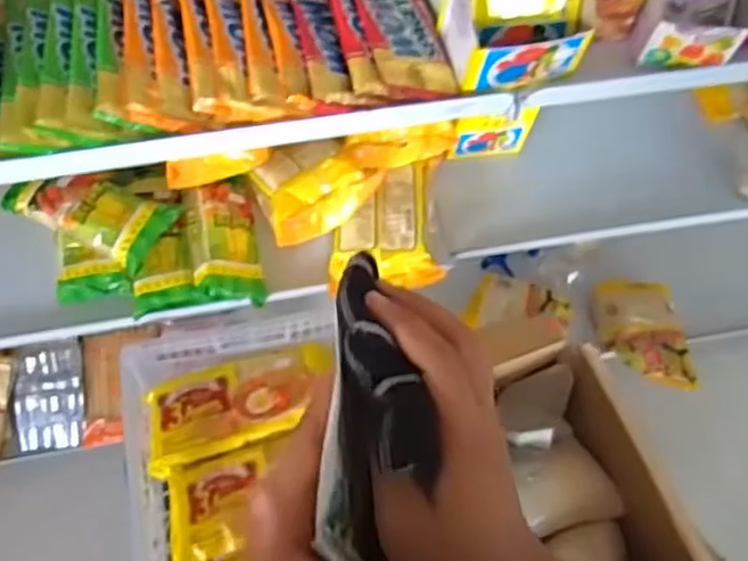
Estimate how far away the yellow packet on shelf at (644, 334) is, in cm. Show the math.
Edges: (654, 283), (654, 382)
Actual size: about 17.6 cm
Size in the image = 382 - 283 = 99 px
Focal length: about 740 px
Distance = focal length * actual size / size in the image = 740 * 17.6 / 99 = 131.6 cm
